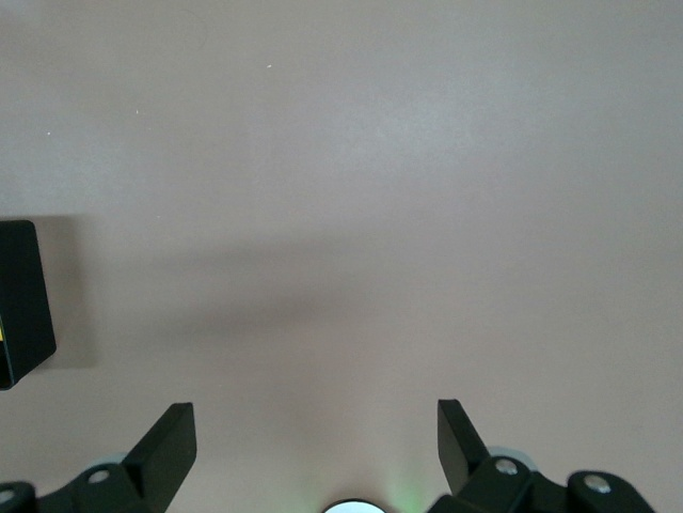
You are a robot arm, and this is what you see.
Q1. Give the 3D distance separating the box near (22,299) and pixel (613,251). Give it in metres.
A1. about 0.898 metres

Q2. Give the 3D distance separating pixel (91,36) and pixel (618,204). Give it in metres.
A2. about 0.819 metres

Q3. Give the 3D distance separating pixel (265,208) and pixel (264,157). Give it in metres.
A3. about 0.077 metres

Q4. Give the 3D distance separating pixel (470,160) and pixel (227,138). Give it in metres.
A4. about 0.363 metres

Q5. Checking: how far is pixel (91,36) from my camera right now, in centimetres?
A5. about 59.5 centimetres

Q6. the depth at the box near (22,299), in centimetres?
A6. about 60.9 centimetres

